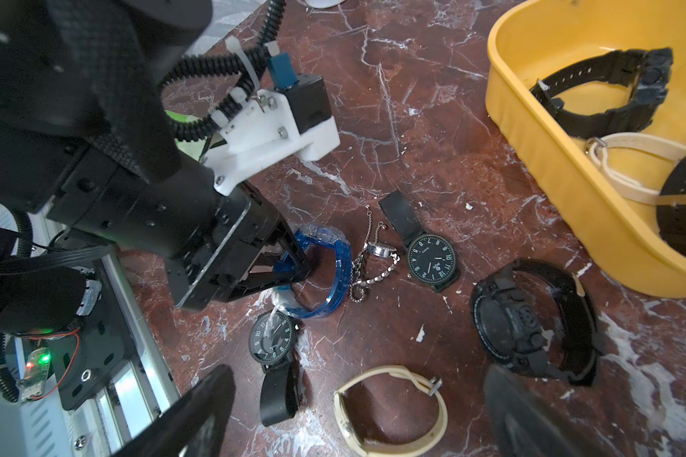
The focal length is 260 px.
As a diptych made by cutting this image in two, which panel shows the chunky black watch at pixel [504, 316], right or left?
right

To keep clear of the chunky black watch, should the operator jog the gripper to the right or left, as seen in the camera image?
left

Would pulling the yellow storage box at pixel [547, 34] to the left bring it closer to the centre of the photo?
yes

